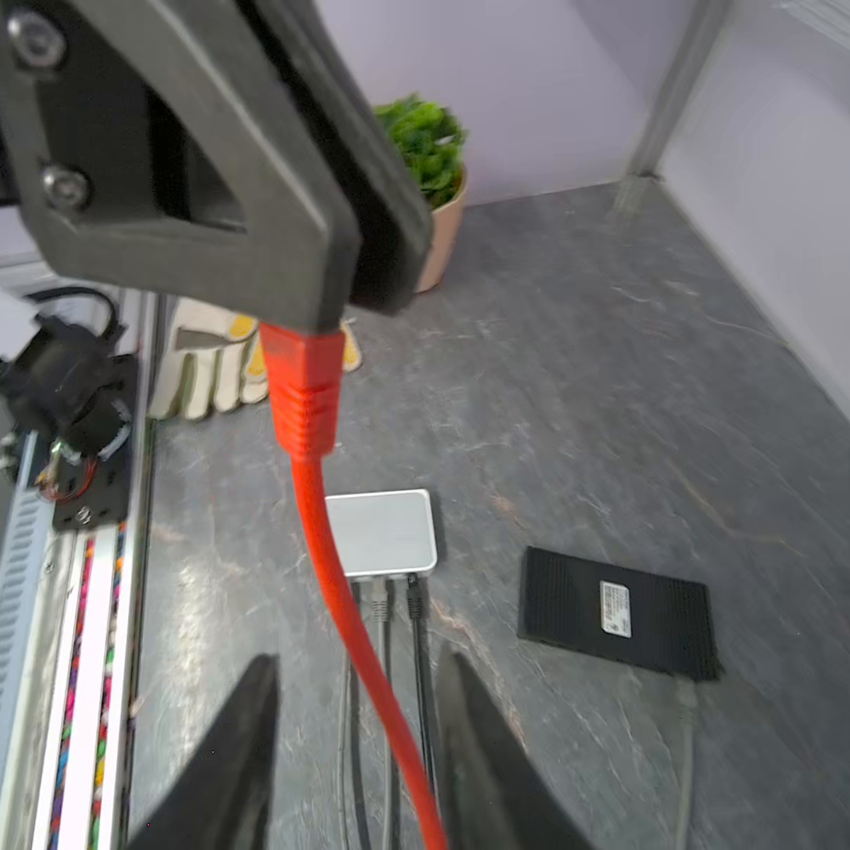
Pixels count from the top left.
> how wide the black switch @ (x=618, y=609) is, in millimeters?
69 millimeters
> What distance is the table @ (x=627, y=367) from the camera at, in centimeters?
52.4 centimeters
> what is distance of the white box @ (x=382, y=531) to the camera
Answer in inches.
16.8 inches
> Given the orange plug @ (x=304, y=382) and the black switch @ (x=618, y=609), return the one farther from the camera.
The black switch
